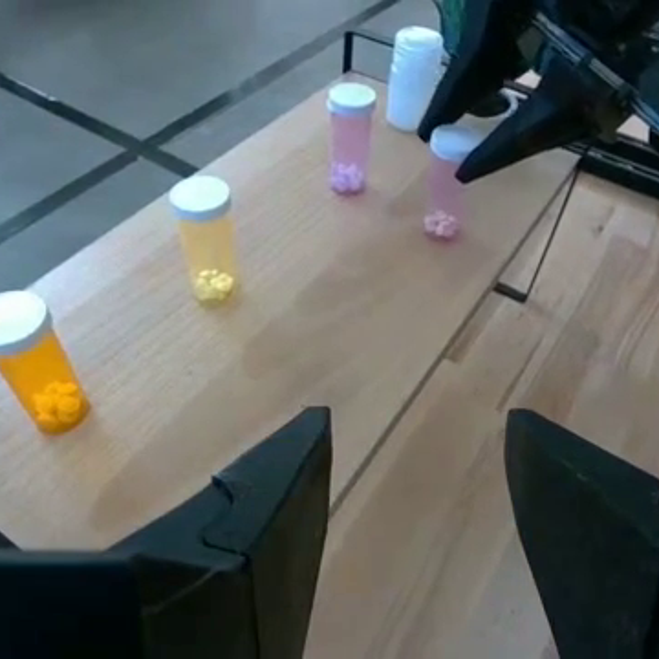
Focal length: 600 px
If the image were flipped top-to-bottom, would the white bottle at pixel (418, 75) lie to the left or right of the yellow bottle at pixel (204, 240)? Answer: Right
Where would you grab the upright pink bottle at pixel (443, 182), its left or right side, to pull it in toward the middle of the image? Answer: Left
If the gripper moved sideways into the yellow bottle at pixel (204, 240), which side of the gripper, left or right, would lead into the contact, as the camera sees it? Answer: Left
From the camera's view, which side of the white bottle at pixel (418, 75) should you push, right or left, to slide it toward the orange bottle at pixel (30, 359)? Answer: Right
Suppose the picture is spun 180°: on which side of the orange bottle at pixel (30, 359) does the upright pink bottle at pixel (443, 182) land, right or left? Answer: Left
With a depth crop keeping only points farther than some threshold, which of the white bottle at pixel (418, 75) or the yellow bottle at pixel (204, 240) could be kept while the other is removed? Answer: The white bottle
